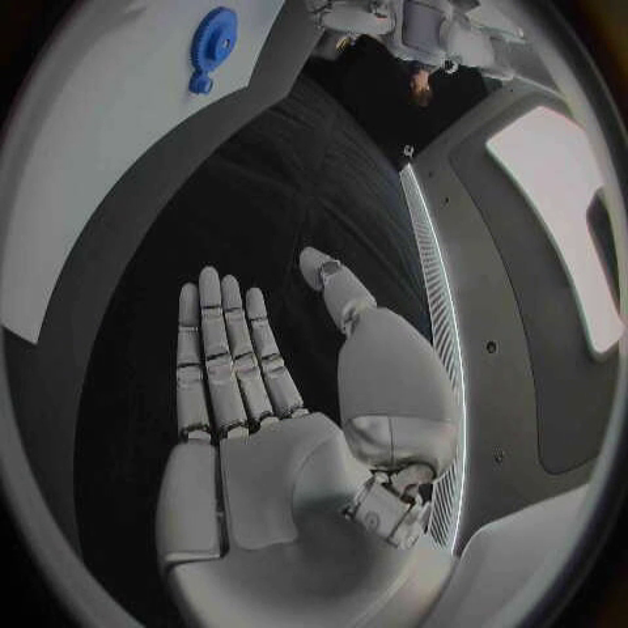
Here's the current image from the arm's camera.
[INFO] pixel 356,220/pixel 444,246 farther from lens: pixel 444,246
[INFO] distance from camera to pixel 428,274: 1.6 m
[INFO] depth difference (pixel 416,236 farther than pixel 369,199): 0.5 m
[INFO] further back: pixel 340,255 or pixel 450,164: pixel 450,164
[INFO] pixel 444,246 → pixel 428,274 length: 0.3 m
